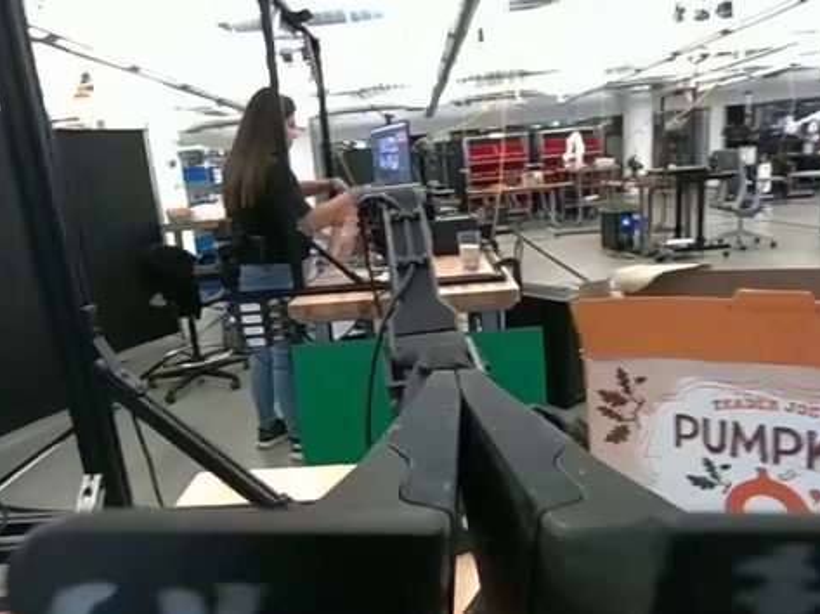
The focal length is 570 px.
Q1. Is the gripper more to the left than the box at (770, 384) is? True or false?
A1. true

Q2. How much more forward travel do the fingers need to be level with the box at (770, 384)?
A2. 14.3 centimetres

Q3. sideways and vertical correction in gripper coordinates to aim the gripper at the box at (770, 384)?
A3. right: 16.9 centimetres; down: 7.4 centimetres

